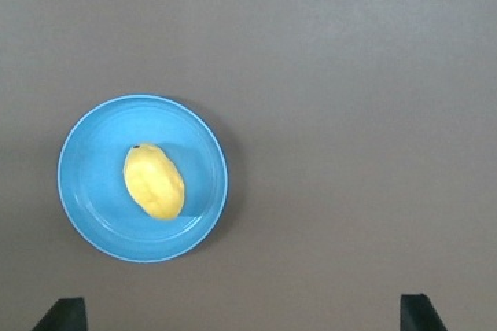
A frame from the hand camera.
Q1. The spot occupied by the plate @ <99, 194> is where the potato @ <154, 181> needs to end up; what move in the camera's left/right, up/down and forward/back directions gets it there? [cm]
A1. 7.9 cm to the left / 2.3 cm down / 5.8 cm forward.

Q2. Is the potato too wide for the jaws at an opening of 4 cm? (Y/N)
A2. Y.

